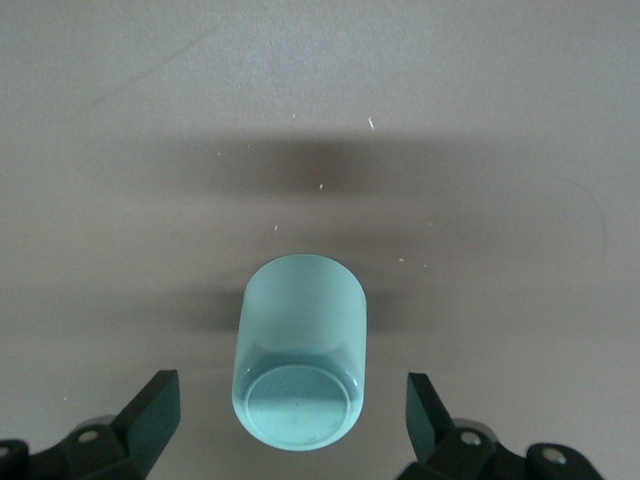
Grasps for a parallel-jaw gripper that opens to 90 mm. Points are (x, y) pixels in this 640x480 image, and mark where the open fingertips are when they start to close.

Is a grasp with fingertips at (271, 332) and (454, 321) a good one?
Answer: No

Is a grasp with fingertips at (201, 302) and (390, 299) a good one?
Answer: No

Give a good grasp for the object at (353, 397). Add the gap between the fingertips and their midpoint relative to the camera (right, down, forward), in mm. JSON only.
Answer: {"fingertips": [[217, 351], [383, 357]], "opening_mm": 80, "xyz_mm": [-10, 54, 186]}

